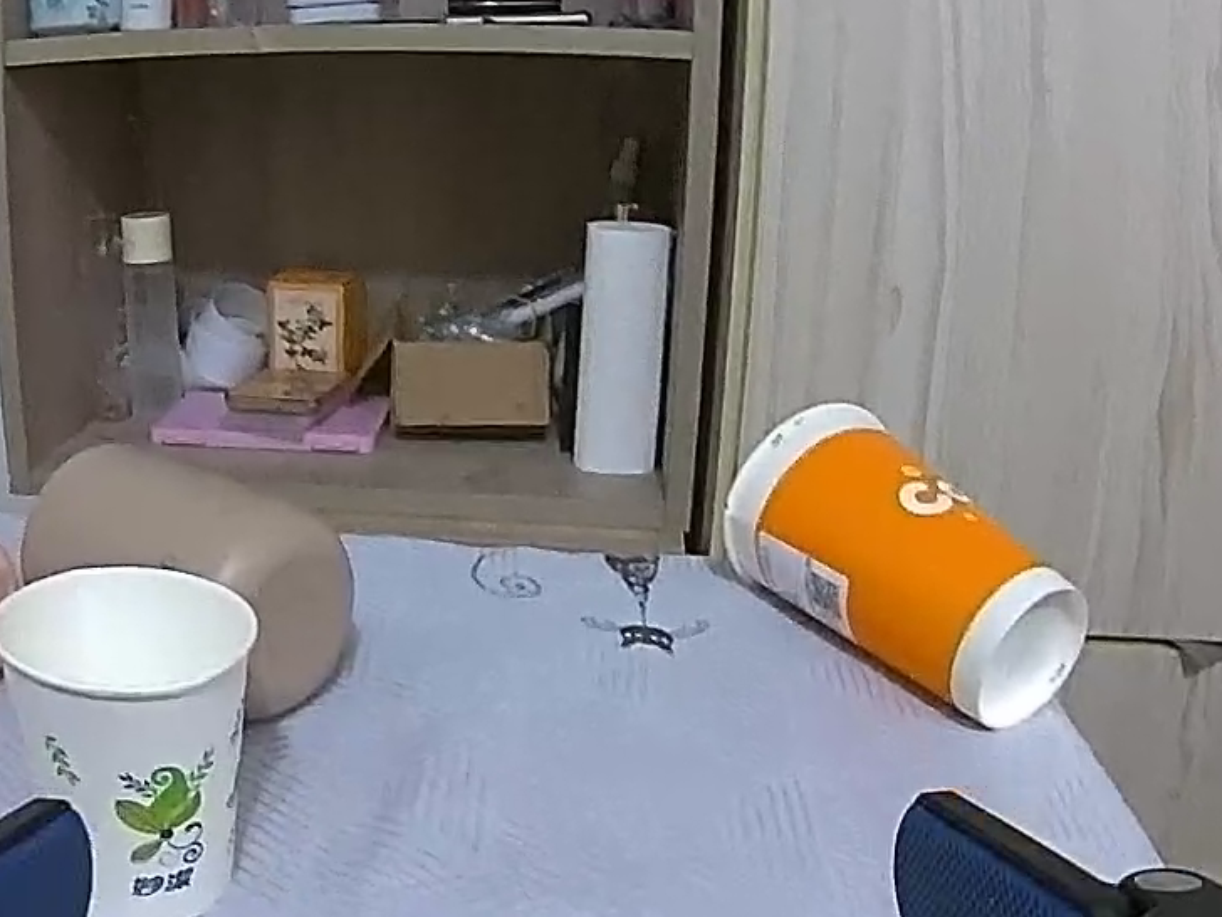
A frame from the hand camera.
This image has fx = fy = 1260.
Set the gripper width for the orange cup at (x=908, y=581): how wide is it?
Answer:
7.0 centimetres
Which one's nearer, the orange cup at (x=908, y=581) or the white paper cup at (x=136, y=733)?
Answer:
the white paper cup
